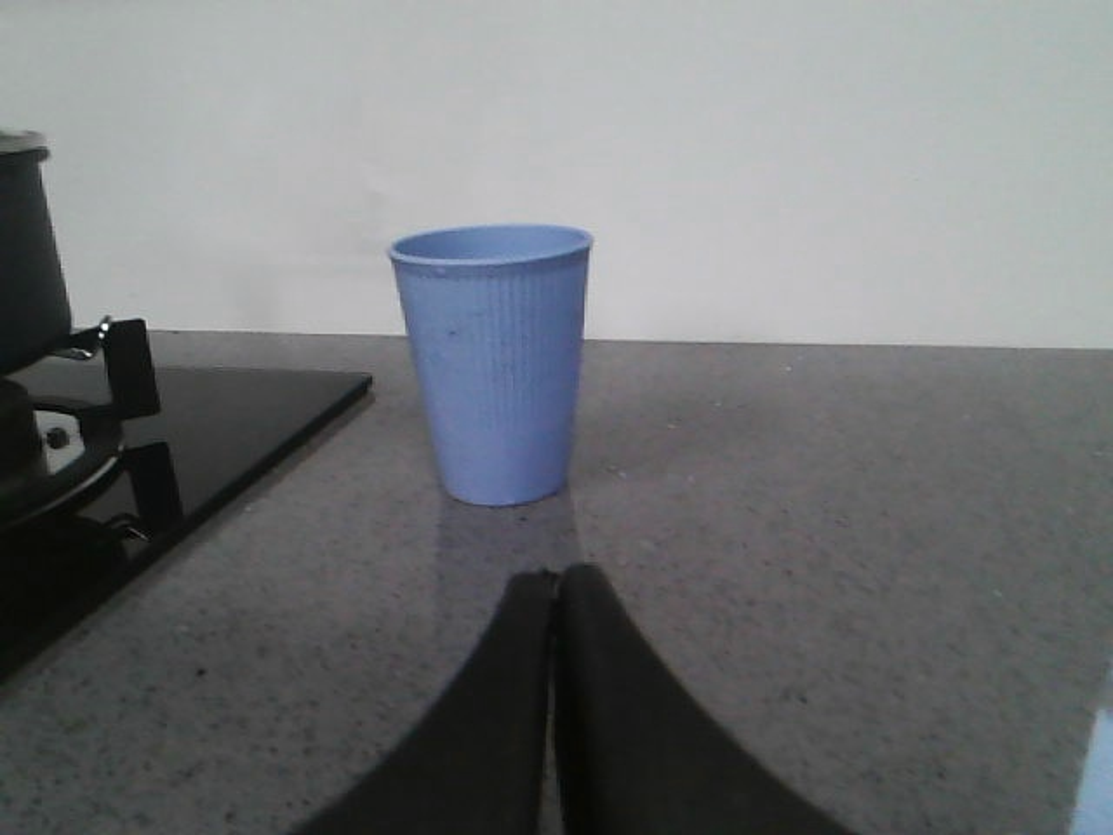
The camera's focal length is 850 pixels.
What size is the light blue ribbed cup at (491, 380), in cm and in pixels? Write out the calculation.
Real span ≈ 12.3 cm
Endpoints: (491, 227), (491, 505)
Apparent span = 505 - 227 = 278 px
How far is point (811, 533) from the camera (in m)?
0.326
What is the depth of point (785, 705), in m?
0.238
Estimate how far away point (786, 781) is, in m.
0.212
